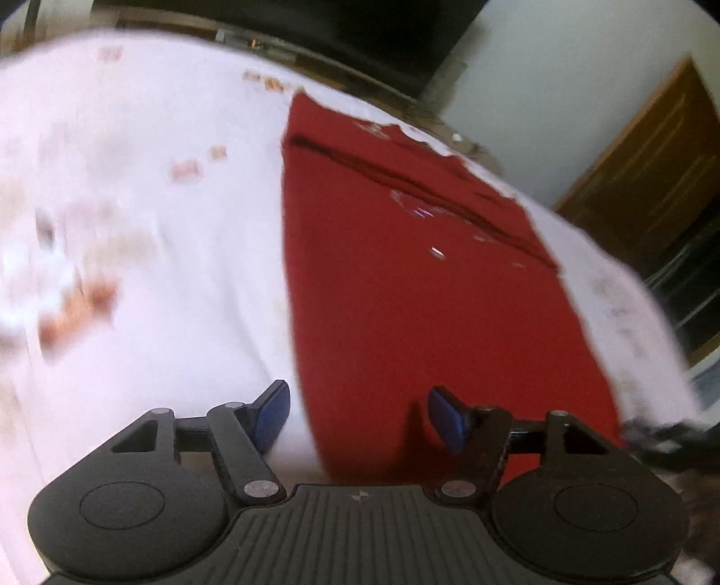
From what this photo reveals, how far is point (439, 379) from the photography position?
21.1 centimetres

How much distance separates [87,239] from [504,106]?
57.31 inches

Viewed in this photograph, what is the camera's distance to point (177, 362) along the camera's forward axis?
5.41 inches

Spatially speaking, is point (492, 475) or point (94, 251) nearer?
point (492, 475)

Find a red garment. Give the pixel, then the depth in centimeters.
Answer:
[405,288], 25.3 centimeters

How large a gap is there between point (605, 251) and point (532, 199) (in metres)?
0.546

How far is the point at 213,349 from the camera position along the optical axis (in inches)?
5.96

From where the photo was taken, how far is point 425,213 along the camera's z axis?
0.368 m

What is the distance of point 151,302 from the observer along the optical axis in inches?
5.76

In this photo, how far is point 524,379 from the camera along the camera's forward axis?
26.3cm

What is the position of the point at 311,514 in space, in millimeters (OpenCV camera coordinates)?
(-9, 38, 53)

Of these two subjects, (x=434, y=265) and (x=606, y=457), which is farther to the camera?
(x=434, y=265)

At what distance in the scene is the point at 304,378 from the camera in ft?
0.551

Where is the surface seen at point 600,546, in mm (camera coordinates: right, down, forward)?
(41, 41, 35)

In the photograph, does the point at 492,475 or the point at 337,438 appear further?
the point at 337,438

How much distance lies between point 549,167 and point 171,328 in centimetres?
166.4

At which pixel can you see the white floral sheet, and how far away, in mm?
[149,252], 161 mm

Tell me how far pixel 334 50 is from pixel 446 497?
1.062m

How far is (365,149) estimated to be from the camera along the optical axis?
0.390m
